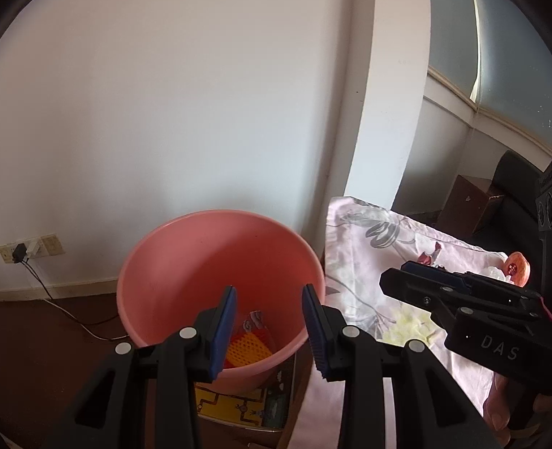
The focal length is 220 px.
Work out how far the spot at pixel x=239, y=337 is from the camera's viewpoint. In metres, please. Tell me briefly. I'd say 0.339 metres.
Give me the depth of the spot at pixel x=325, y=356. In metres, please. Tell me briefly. 0.071 metres, roughly.
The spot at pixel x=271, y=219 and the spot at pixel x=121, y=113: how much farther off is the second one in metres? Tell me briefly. 0.116 metres, approximately.
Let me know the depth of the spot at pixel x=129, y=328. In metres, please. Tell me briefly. 0.148 metres.
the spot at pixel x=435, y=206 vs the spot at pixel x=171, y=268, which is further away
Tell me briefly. Looks like the spot at pixel x=435, y=206.
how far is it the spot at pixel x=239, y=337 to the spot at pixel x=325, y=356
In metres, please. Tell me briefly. Around 0.314 metres, point to point.
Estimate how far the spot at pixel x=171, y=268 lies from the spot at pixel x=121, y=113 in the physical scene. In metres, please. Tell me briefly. It comes to 0.438 metres.
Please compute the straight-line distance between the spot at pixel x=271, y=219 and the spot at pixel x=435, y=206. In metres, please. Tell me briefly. Just about 1.649 metres.
